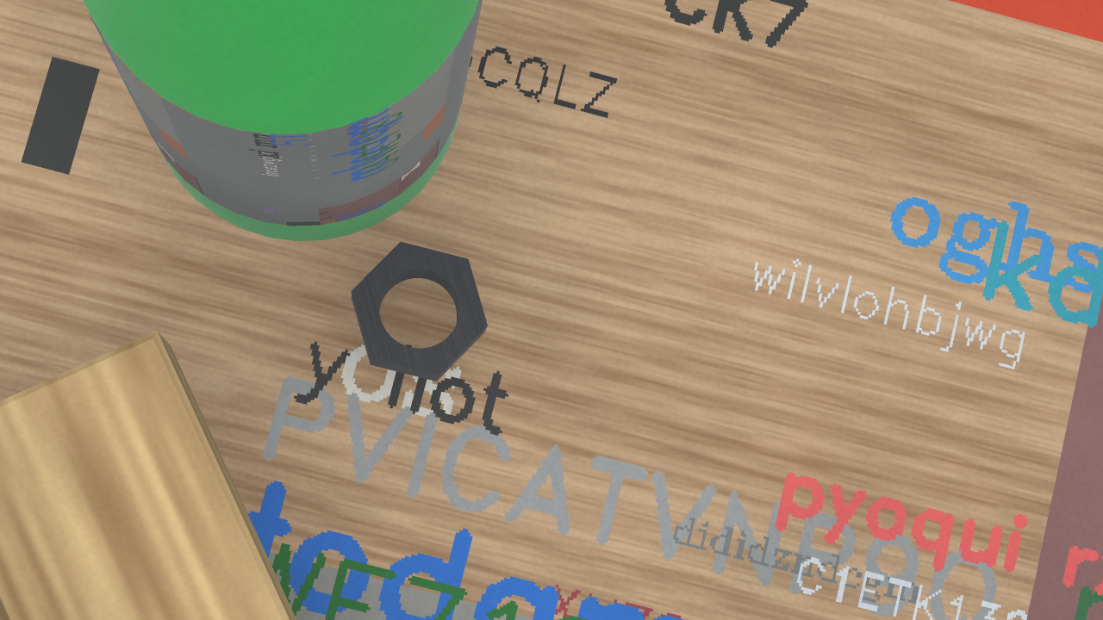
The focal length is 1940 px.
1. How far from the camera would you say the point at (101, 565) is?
0.285 m
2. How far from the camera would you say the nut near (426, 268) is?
0.307 m
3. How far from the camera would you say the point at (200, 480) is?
0.288 m
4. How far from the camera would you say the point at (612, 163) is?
0.323 m
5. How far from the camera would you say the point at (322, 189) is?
0.274 m
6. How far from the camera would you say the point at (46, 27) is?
0.317 m
